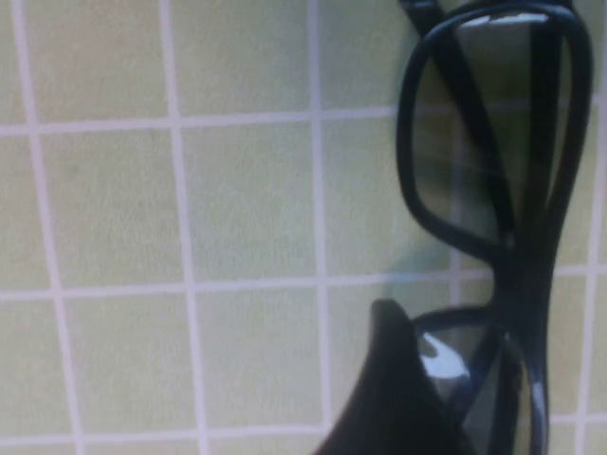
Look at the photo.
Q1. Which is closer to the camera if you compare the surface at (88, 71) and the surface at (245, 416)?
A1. The surface at (88, 71)

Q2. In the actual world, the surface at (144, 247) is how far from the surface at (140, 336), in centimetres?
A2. 2.8 centimetres

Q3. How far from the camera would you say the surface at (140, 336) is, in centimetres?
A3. 17.7 centimetres

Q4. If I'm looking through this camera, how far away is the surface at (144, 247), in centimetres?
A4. 17.1 centimetres

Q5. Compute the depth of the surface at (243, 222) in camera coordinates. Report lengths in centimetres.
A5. 17.0 centimetres

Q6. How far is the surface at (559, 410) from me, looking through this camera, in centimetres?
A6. 18.9 centimetres

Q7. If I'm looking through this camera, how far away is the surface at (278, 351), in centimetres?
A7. 18.0 centimetres

